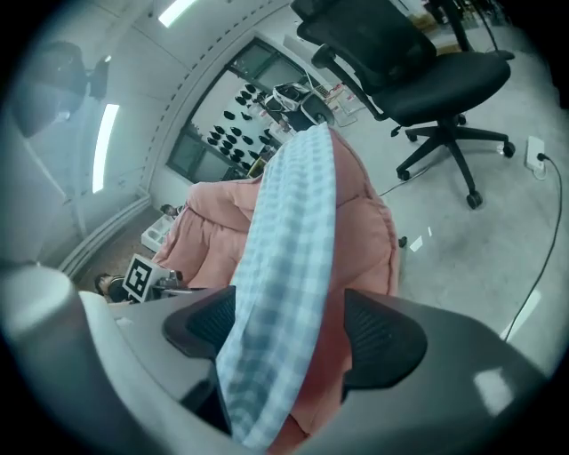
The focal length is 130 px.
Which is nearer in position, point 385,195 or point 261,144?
point 385,195

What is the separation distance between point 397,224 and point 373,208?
0.512 metres

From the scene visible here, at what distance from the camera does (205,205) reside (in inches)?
21.00

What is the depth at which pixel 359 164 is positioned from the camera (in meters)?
0.230

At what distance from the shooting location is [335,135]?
0.724ft

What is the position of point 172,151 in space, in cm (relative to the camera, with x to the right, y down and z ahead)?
(-273.3, -169.6, 234.9)

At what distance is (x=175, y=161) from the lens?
247.2 cm

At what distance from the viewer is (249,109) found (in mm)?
1914

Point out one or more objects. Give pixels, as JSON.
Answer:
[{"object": "garment", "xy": [293, 232]}]

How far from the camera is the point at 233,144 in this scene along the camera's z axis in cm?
260.9

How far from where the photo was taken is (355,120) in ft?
4.940

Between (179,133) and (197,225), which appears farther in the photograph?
(179,133)

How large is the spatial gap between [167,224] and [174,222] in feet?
9.563

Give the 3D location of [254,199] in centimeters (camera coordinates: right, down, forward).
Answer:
(-10.3, -7.2, 39.7)

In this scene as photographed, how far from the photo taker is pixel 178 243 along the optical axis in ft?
1.527

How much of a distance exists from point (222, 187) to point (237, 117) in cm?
292.1

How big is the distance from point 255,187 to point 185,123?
350.0cm
